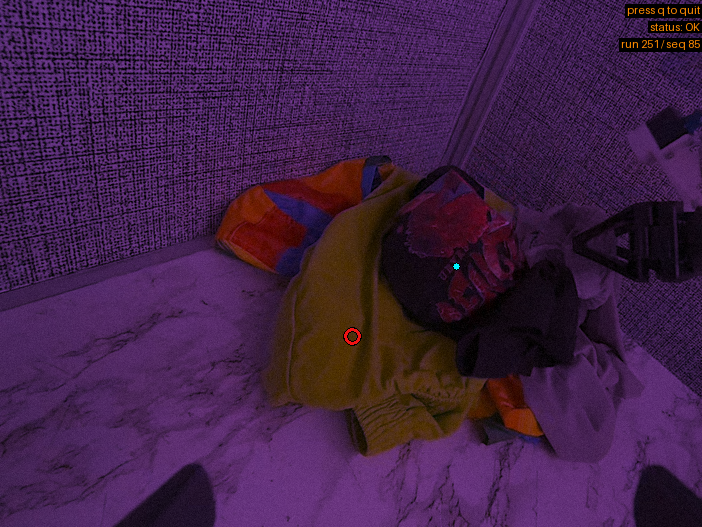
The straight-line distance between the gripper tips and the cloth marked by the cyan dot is 32 cm.
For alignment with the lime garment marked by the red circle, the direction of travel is left.
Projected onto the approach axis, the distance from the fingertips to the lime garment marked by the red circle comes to 27 cm.
